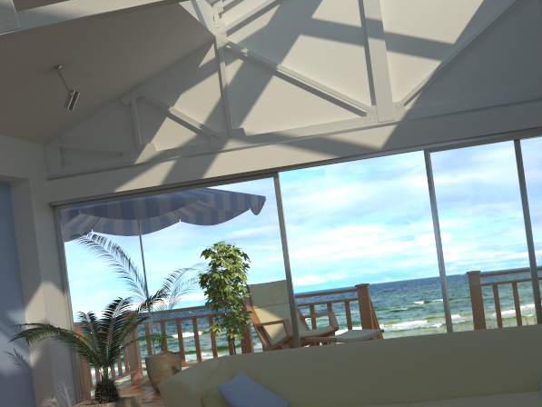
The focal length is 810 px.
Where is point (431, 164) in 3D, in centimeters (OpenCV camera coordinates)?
(135, -32, 686)

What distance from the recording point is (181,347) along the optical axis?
7305 millimetres

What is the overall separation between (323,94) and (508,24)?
1619 mm

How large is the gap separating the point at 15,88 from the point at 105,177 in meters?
1.43

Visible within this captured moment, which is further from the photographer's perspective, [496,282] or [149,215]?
[149,215]

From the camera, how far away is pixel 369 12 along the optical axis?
23.0ft

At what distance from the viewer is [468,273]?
22.2ft

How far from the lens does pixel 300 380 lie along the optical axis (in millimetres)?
4509

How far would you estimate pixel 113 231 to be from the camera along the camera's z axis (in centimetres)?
750

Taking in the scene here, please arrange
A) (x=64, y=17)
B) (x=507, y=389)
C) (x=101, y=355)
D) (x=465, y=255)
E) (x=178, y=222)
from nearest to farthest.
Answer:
1. (x=64, y=17)
2. (x=507, y=389)
3. (x=101, y=355)
4. (x=465, y=255)
5. (x=178, y=222)

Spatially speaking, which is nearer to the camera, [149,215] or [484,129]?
[484,129]

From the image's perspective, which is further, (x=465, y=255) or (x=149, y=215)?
(x=149, y=215)

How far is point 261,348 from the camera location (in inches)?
281

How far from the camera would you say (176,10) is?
6.40 metres

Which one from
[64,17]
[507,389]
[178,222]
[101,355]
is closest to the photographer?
[64,17]

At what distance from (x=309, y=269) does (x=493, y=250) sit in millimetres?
6917

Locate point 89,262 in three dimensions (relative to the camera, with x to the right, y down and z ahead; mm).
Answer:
(-1714, 553, 7534)

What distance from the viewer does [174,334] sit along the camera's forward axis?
7.32 metres

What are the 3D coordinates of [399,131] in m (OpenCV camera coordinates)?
(1.08, -0.60, 6.86)

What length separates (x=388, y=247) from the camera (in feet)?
44.1

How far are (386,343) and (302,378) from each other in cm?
51

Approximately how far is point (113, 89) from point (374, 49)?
7.61ft

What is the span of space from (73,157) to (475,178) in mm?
3667
